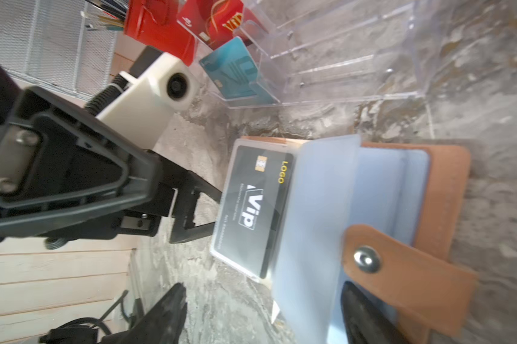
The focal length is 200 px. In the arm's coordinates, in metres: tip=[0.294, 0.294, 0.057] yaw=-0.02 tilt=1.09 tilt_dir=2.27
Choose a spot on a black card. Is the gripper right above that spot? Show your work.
Black card: pixel (254, 198)
Going straight down, the gripper lands at: (322, 283)
Offset right in the image ≈ -0.037 m
Offset up in the image ≈ 0.050 m
Image right, in the arm's axes = (cos(yaw), sin(yaw)) = (cos(-0.02), sin(-0.02)) = (1.000, -0.020)
Image up, in the arm's axes = (-sin(yaw), cos(yaw)) = (0.020, 1.000)
Move = offset right × image right + offset up × image up = -0.037 × (1.000, -0.020) + 0.050 × (0.020, 1.000) = (-0.036, 0.051) m
New position = tip + move = (0.294, 0.294) + (-0.036, 0.051) = (0.258, 0.345) m
Length of the move = √((-0.036)² + 0.051²) = 0.062 m
Lined up (within 0.02 m)? 0.062 ≥ 0.02, so no
